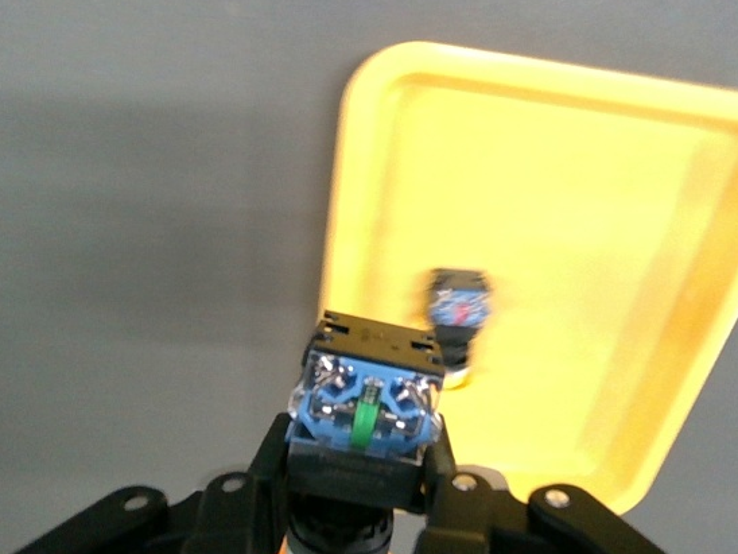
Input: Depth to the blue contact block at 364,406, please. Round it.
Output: approx. 13 centimeters
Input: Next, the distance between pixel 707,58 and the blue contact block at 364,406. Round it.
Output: approx. 29 centimeters
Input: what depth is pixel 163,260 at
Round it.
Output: approx. 33 centimeters
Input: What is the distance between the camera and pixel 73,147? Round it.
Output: approx. 30 centimeters
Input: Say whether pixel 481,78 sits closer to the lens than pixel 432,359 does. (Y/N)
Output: N
